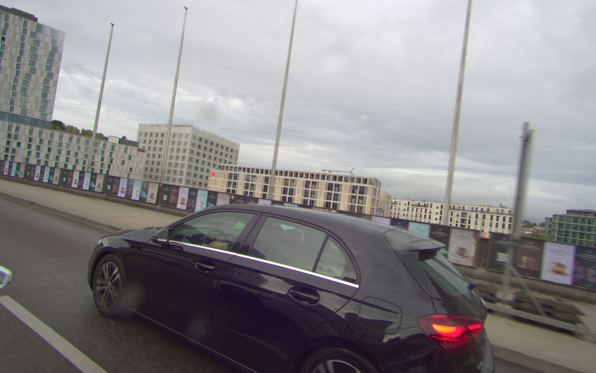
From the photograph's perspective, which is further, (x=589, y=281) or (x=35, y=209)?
(x=35, y=209)

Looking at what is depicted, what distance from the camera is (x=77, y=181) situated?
15885mm

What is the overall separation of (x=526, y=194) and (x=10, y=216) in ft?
40.4

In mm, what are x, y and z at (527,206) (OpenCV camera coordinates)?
(3326, 160, 4460)

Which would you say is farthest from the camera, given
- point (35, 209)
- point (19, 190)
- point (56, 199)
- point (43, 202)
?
point (19, 190)

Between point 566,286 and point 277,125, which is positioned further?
point 277,125

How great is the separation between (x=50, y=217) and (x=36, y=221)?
103 centimetres

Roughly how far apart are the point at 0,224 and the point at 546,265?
42.1 ft

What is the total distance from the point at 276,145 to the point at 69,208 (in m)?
7.59

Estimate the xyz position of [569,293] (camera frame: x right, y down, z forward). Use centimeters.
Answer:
(595, 209, 675)

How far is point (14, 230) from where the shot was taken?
6.87 meters

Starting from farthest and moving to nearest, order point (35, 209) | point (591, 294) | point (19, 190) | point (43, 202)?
point (19, 190), point (43, 202), point (35, 209), point (591, 294)

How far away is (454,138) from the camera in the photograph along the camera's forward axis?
842cm

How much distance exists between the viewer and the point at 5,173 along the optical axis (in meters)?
19.5

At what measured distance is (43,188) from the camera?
17.5 metres

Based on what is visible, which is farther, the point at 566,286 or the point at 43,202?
the point at 43,202

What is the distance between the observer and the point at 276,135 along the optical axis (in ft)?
35.8

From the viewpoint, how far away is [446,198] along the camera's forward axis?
836 centimetres

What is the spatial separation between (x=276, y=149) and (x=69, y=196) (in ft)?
39.4

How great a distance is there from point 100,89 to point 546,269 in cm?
1995

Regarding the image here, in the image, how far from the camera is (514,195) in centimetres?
485

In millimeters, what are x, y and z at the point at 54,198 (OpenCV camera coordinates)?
(-10844, 137, 13543)

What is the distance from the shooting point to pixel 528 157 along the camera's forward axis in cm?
527
